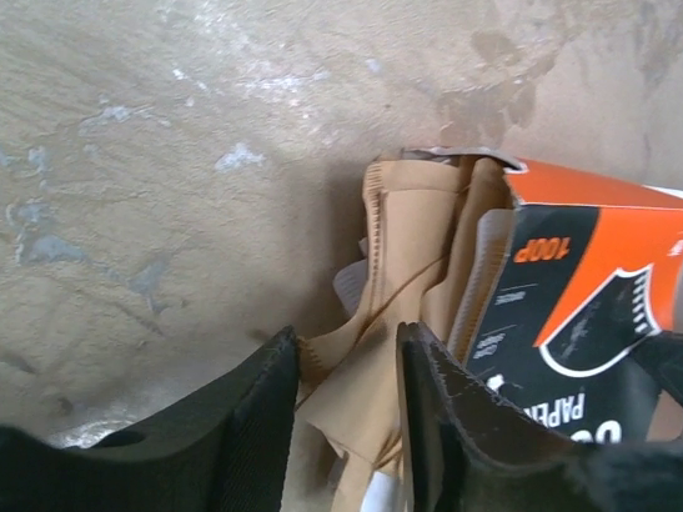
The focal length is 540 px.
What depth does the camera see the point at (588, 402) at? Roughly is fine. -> About 21 cm
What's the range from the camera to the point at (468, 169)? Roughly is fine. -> About 15 cm
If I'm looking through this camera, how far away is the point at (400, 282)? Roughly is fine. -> About 15 cm
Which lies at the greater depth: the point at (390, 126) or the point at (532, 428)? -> The point at (390, 126)
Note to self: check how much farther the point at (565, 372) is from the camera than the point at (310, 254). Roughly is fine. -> About 4 cm
